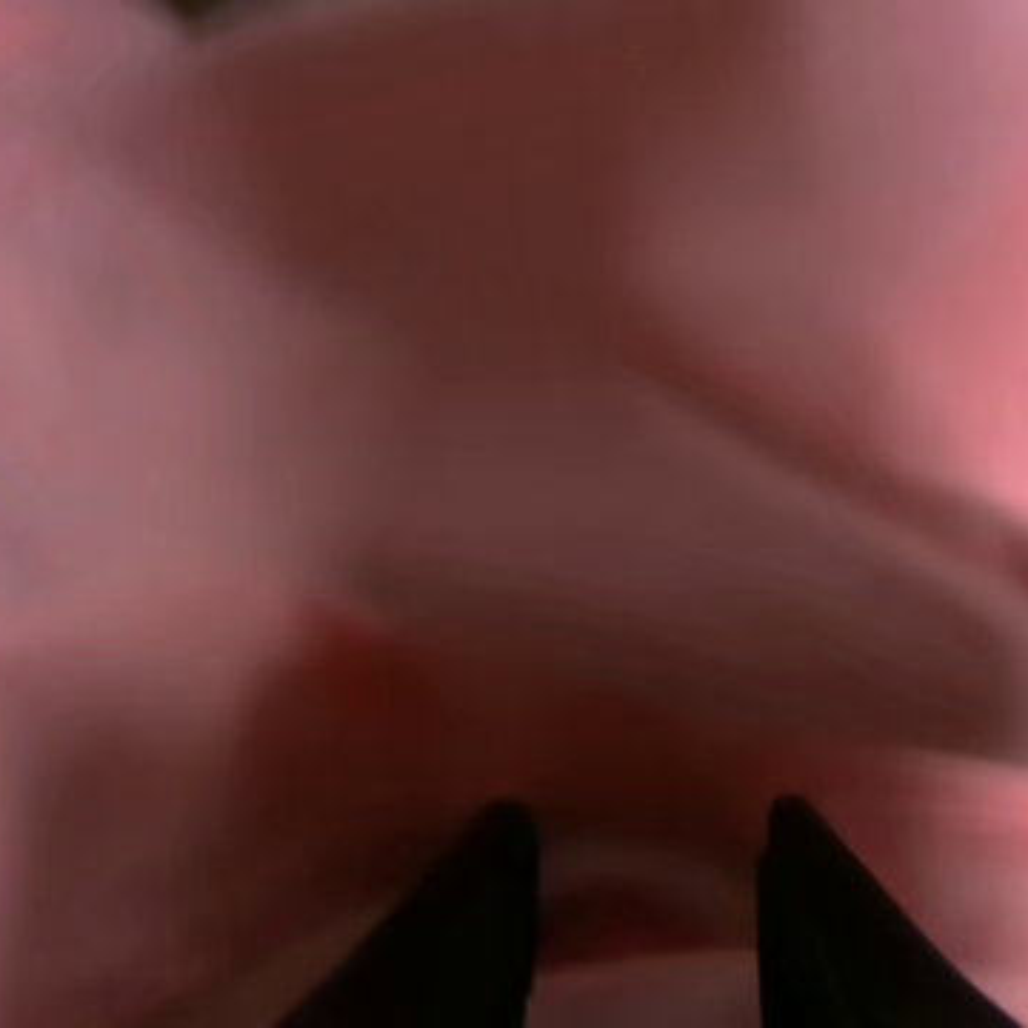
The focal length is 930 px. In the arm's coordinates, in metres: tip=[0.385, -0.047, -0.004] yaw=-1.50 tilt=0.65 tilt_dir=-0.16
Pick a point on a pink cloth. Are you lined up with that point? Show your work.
Pink cloth: at (638, 412)
Going straight down, the gripper lands at: (619, 842)
Gap right in the picture ≈ 0.000 m
Gap up in the picture ≈ 0.044 m
Picture right, in the arm's axes = (cos(yaw), sin(yaw)) = (cos(-1.50), sin(-1.50)) = (0.071, -0.997)
Picture up, in the arm's axes = (-sin(yaw), cos(yaw)) = (0.997, 0.071)
Move = gap right · picture right + gap up · picture up = 0.000 · (0.071, -0.997) + 0.044 · (0.997, 0.071) = (0.044, 0.003) m
Goal = tip + move = (0.385, -0.047) + (0.044, 0.003) = (0.429, -0.044) m
Distance to move = √(0.044² + 0.003²) = 0.044 m
Lined up (within 0.02 m)? 0.044 ≥ 0.02, so no
